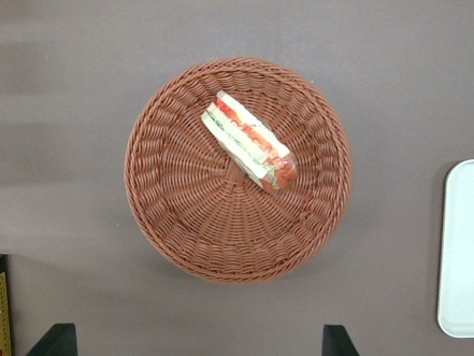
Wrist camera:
Q1. Width across the basket @ (177, 212), please. Reply in plain English.
A1. Maybe 29.3 centimeters.

Q2. whats closer to the camera the basket @ (177, 212) or the sandwich @ (248, 141)
Reply in plain English.
A2. Going with the sandwich.

